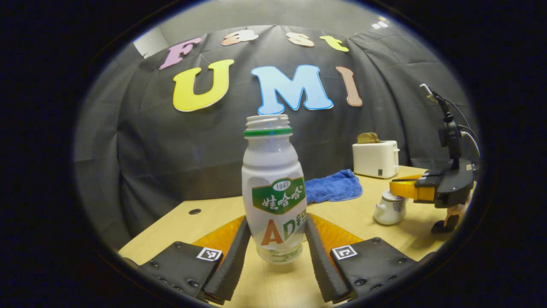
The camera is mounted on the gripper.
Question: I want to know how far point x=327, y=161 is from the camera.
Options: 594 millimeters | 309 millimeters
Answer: 594 millimeters

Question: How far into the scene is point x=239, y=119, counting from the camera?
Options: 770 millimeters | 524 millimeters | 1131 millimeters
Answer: 524 millimeters

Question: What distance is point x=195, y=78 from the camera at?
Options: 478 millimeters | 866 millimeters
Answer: 478 millimeters

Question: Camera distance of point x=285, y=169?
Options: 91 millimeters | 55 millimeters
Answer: 91 millimeters

